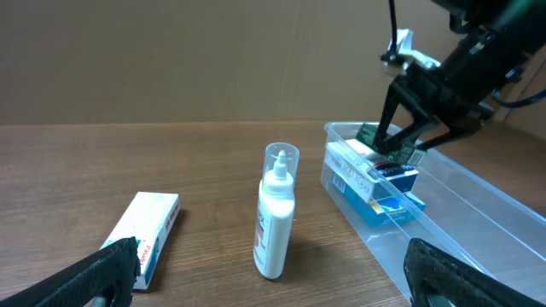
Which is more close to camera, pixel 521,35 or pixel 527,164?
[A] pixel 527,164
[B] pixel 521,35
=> B
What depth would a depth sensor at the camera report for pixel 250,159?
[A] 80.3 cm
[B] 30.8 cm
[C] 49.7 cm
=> C
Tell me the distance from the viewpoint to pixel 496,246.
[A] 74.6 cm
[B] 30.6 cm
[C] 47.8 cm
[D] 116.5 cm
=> B
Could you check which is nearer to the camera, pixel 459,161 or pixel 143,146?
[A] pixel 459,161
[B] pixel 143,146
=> B
